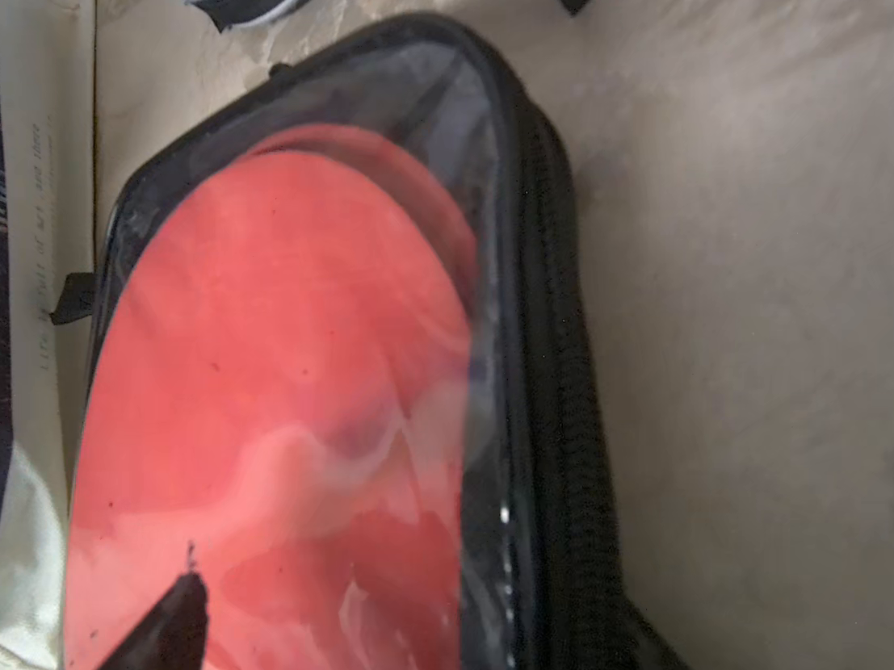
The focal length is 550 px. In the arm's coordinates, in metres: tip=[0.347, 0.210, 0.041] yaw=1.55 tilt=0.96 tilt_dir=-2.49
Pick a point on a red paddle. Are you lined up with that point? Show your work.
Red paddle: at (280, 370)
Spot straight below the gripper: (397, 616)
Error right in the image: about -0.026 m
Error up in the image: about 0.041 m
Image right, in the arm's axes = (cos(yaw), sin(yaw)) = (cos(1.55), sin(1.55)) = (0.021, 1.000)
Image up, in the arm's axes = (-sin(yaw), cos(yaw)) = (-1.000, 0.021)
Move = error right * image right + error up * image up = -0.026 * (0.021, 1.000) + 0.041 * (-1.000, 0.021) = (-0.042, -0.025) m
New position = tip + move = (0.347, 0.210) + (-0.042, -0.025) = (0.305, 0.185) m
Distance to move = sqrt((-0.042)^2 + (-0.025)^2) = 0.049 m
Lined up (within 0.02 m)? 0.049 >= 0.02, so no
